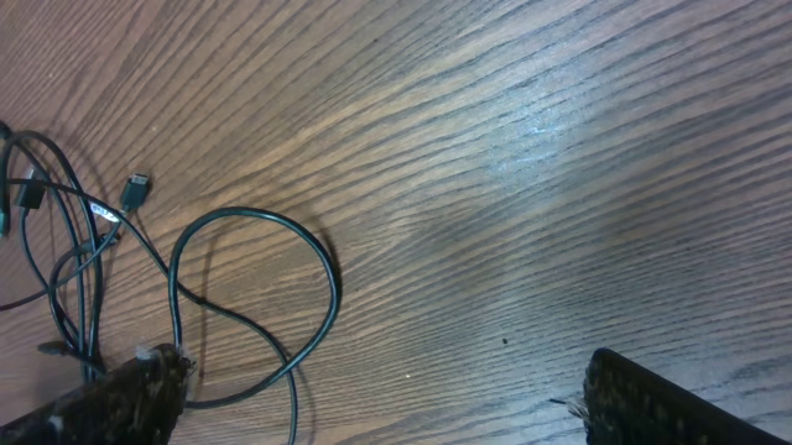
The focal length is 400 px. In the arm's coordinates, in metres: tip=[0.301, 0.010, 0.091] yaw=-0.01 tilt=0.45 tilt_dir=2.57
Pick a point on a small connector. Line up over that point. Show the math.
Small connector: pixel (136, 189)
Going straight down, the gripper lands at: (476, 256)
Offset right in the picture ≈ -0.228 m
Offset up in the picture ≈ 0.021 m
Picture right, in the arm's axes = (cos(yaw), sin(yaw)) = (cos(-0.01), sin(-0.01)) = (1.000, -0.010)
Picture up, in the arm's axes = (-sin(yaw), cos(yaw)) = (0.010, 1.000)
Move = offset right × picture right + offset up × picture up = -0.228 × (1.000, -0.010) + 0.021 × (0.010, 1.000) = (-0.228, 0.023) m
Goal = tip + move = (0.301, 0.010) + (-0.228, 0.023) = (0.073, 0.033) m
Distance to move = √((-0.228)² + 0.023²) = 0.229 m
Lined up already (within 0.02 m)? 0.229 ≥ 0.02, so no
